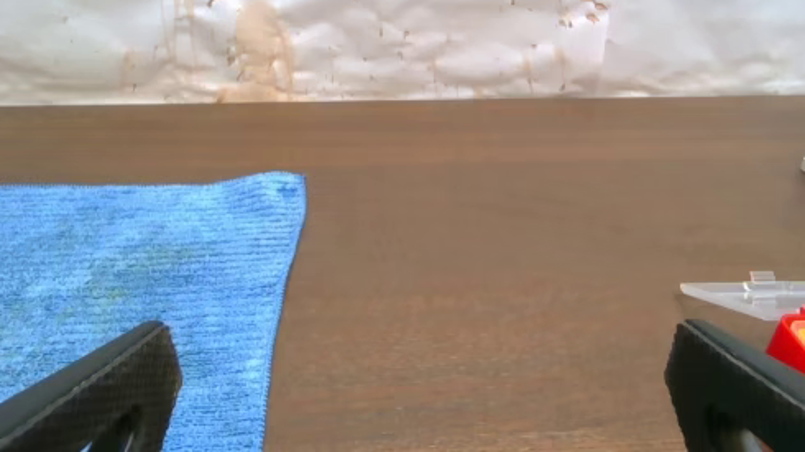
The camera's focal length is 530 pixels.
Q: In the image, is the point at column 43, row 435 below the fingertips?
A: Yes
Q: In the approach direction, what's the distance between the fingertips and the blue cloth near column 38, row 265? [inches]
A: Approximately 8 inches
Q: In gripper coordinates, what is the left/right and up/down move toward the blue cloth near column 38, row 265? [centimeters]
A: 27 centimeters left, 15 centimeters down
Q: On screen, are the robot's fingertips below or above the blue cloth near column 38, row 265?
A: Below
